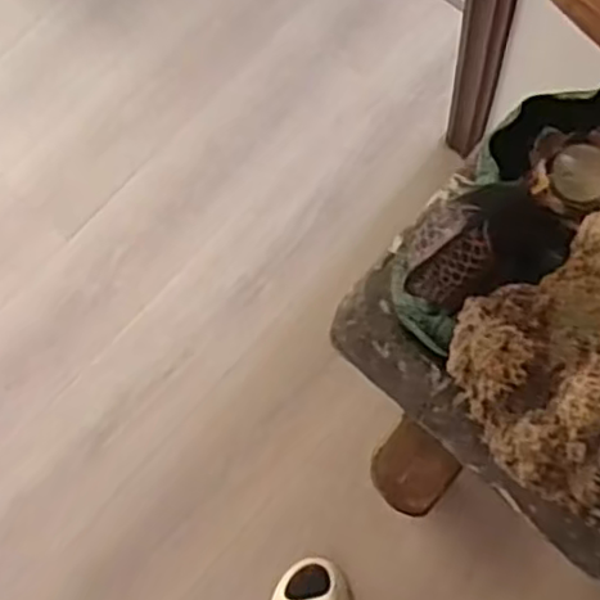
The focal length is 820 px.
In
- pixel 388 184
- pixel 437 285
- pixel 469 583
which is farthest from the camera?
pixel 388 184

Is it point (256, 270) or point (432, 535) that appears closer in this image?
point (432, 535)

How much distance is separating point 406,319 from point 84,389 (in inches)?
32.02

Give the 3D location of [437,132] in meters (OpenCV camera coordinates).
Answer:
(0.245, -0.297, 1.423)

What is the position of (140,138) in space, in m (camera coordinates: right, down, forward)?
(-0.290, -0.295, 1.480)

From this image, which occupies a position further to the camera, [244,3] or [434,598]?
[244,3]

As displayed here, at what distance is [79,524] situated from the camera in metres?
1.348

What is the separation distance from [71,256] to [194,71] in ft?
1.340

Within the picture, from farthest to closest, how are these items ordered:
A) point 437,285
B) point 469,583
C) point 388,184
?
1. point 388,184
2. point 469,583
3. point 437,285

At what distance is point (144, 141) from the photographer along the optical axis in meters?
1.476

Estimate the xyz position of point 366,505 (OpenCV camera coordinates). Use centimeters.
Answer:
(10.5, 31.7, 130.3)

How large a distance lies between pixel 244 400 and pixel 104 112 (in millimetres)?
592

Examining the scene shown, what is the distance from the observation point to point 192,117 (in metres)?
1.491

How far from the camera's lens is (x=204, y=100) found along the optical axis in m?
1.499

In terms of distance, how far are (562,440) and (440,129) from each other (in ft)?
3.298

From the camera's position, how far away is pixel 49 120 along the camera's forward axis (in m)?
1.522

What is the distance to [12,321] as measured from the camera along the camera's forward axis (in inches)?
55.39

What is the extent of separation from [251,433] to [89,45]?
0.799 metres

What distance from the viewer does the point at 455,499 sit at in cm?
129.6

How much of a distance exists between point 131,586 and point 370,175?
30.52 inches

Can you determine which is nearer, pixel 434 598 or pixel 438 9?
pixel 434 598

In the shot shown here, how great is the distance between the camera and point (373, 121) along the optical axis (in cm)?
145.7

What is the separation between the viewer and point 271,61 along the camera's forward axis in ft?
4.979
